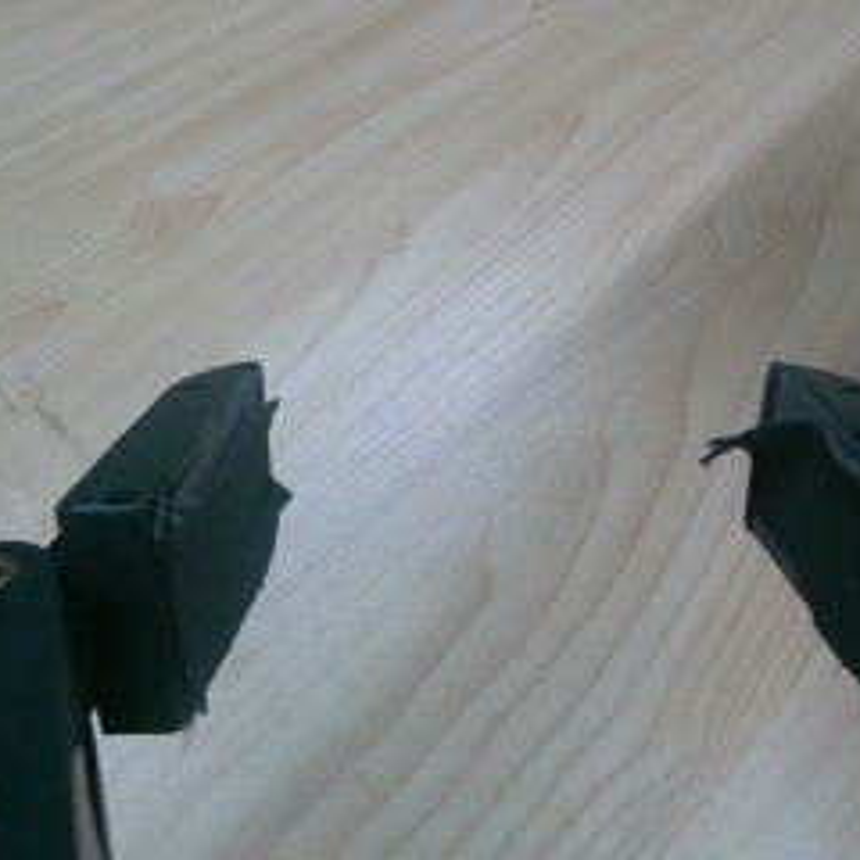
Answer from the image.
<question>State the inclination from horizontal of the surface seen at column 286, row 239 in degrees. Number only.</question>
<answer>0</answer>
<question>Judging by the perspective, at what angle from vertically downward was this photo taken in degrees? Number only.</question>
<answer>31</answer>
